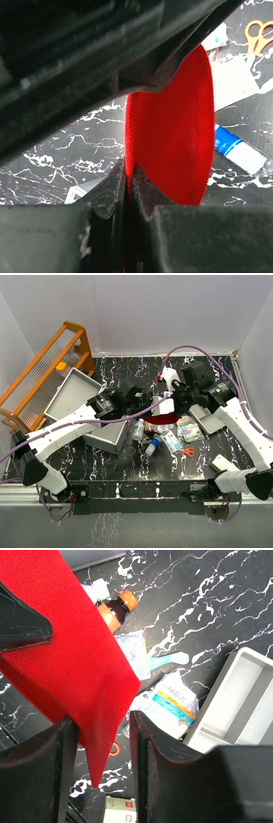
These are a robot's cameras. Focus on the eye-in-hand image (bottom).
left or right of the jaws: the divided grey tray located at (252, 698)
Right.
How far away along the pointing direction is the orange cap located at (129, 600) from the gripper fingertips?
218mm.
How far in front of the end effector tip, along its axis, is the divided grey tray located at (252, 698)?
137mm.
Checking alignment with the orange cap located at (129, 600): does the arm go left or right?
Right.
